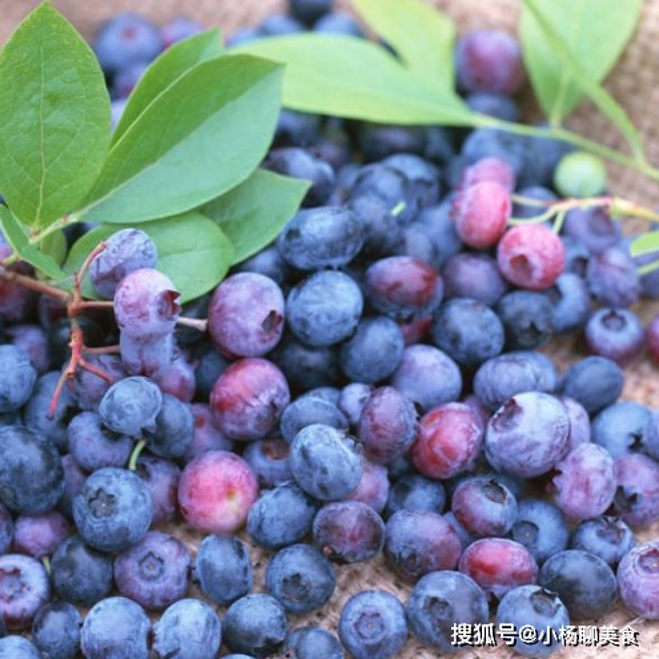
<question>what is distance of the blueberry at [21, 469] to the camera
Answer in centimetres. Return JSON.</question>
<answer>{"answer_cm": 27}</answer>
<question>Camera-wise, the green leaf at [357, 81] or the spot at [265, 519], which is closer? Return JSON.</question>
<answer>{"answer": "spot at [265, 519]"}</answer>
<question>Calculate the distance from the blueberry at [21, 469] to the green leaf at [357, 81]. Answer in centimetres. Return JSON.</question>
<answer>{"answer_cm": 12}</answer>
